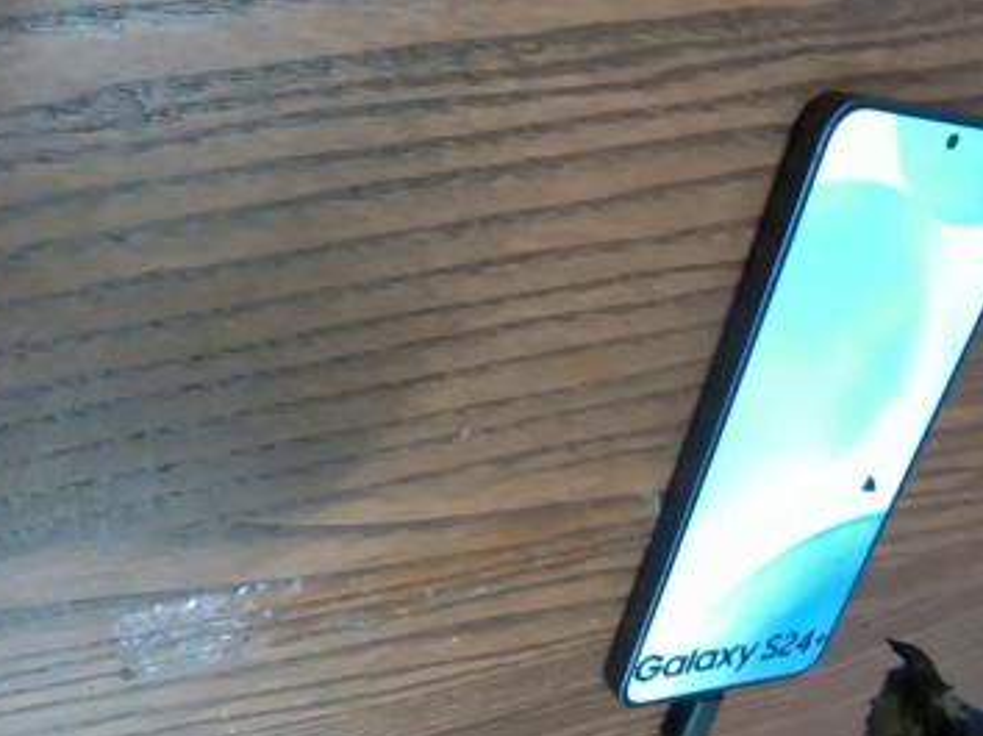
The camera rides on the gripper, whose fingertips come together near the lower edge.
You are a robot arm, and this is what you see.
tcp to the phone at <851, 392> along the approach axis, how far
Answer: about 12.4 centimeters
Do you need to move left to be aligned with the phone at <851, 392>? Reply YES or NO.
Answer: NO
